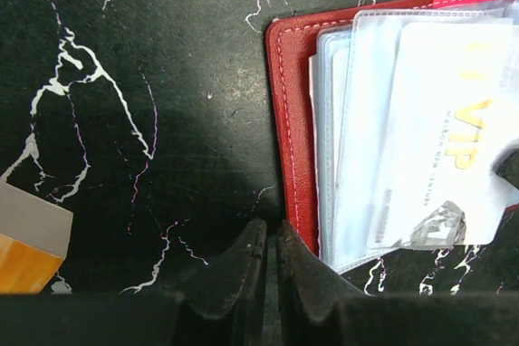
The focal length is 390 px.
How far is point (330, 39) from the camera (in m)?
0.110
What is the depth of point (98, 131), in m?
0.113
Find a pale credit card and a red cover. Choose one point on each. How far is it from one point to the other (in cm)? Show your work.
Pale credit card: at (473, 70), depth ≈ 12.5 cm
Red cover: at (292, 33), depth ≈ 11.6 cm
Gap across the image ≈ 5.9 cm
Depth gap = 12.5 − 11.6 = 0.9 cm
Total distance = √(gap across the image² + depth gap²) = √(5.9² + 0.9²) = 6.0 cm
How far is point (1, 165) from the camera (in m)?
0.108
